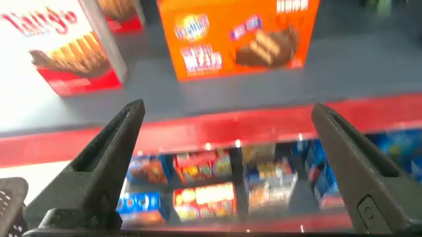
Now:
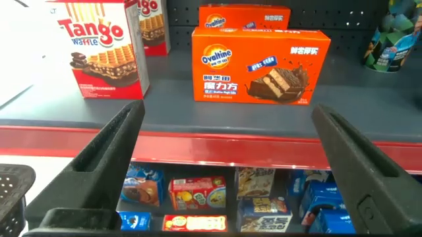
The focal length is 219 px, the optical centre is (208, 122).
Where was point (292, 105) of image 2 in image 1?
[286, 69]
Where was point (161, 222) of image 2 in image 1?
[171, 199]
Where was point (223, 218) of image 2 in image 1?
[231, 186]
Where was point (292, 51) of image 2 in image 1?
[278, 7]
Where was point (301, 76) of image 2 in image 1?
[292, 36]
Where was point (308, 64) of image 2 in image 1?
[299, 17]
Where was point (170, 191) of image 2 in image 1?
[175, 167]
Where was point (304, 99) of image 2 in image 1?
[299, 59]
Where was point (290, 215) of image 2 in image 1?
[295, 175]
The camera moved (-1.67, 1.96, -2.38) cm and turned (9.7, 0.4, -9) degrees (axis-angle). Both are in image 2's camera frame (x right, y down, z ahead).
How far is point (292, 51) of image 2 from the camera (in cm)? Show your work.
Same point in image 1: (278, 7)
Lens distortion: small
Corrected for the turn = (278, 7) rotated by (-9.7, -0.4, 9) degrees = (285, 62)
Shift in y = 62 - 51 = 11 px
Pixels from centre = 62 - 122 = -60 px
Depth = (focal length * move down - pixels from centre * move ahead) / shift = (219 * 1.96 - (-60) * (-2.38)) / 11 = (429.24 - 142.8) / 11 = 286.44 / 11 = 26.0 cm
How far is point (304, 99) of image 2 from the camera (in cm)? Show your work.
Same point in image 1: (299, 59)
Lens distortion: small
Corrected for the turn = (299, 59) rotated by (-9.7, -0.4, 9) degrees = (300, 112)
Shift in y = 112 - 99 = 13 px
Pixels from centre = 112 - 122 = -10 px
Depth = (focal length * move down - pixels from centre * move ahead) / shift = (219 * 1.96 - (-10) * (-2.38)) / 13 = (429.24 - 23.8) / 13 = 405.44 / 13 = 31.2 cm
